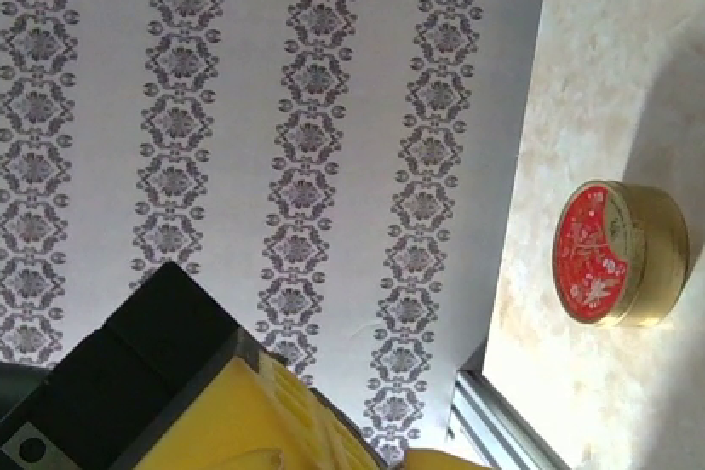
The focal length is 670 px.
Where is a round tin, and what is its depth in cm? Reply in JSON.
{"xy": [620, 252], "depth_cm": 41.8}
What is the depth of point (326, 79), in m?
0.693
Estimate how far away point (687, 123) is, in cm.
42.4
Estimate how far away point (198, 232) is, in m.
0.700
